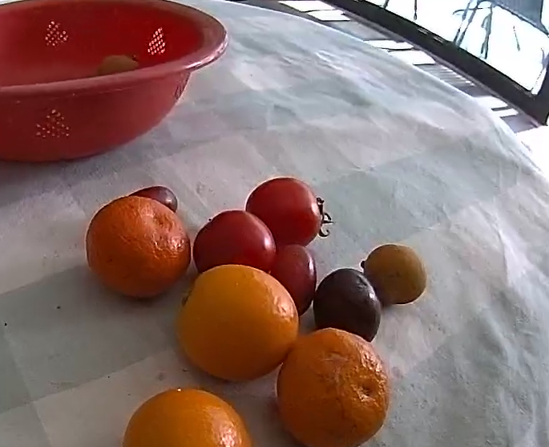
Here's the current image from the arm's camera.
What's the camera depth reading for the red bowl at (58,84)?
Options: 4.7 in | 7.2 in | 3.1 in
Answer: 7.2 in
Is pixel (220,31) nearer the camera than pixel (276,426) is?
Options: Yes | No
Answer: No
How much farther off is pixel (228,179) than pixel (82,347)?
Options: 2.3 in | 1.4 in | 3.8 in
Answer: 3.8 in
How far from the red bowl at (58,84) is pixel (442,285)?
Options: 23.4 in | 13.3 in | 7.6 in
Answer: 7.6 in
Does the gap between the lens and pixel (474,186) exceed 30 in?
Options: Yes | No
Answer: No
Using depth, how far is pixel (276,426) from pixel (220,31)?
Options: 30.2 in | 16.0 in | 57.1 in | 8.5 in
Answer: 8.5 in
